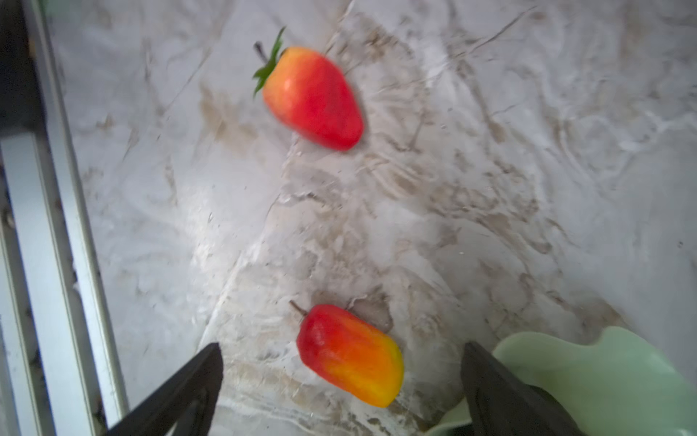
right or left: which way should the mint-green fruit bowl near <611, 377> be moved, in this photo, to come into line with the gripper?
Left.

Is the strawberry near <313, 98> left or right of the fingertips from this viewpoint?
Left.

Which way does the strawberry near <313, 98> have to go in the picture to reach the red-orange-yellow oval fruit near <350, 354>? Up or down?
Down.

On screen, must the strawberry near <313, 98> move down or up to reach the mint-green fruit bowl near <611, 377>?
Down.

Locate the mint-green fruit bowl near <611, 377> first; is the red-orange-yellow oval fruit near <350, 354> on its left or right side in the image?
Left.

